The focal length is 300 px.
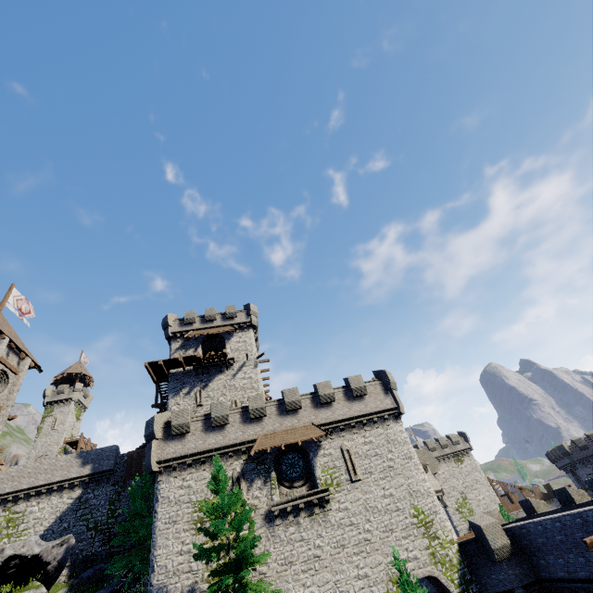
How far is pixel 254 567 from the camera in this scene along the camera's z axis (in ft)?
52.0

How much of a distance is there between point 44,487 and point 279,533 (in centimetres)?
2771

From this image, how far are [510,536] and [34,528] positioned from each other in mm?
41246

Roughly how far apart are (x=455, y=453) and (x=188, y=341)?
51531 mm

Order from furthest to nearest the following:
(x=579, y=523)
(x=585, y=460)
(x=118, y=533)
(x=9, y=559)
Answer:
(x=585, y=460) → (x=118, y=533) → (x=9, y=559) → (x=579, y=523)

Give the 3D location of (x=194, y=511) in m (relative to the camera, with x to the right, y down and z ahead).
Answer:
(-6.92, 14.57, 20.05)

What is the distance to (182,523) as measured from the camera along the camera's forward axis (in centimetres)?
1958

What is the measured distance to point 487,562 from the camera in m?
18.8

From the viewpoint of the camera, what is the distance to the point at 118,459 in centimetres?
3344

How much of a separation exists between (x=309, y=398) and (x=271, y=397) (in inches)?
360

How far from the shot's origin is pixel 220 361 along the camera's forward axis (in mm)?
33688

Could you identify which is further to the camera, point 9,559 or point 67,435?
point 67,435

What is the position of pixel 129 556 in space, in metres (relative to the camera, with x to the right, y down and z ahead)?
(-13.18, 20.48, 23.36)

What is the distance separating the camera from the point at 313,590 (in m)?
17.9

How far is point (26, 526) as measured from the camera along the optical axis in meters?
28.9

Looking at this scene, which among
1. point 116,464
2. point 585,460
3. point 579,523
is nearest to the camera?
point 579,523

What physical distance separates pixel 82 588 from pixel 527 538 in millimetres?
34143

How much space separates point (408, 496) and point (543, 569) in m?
7.84

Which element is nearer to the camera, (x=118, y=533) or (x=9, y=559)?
(x=9, y=559)

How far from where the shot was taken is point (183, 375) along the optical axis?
32594 mm

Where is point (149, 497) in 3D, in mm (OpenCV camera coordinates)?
(-12917, 17643, 26078)

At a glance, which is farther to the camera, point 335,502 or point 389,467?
point 389,467

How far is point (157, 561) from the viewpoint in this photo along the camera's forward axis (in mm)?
18266
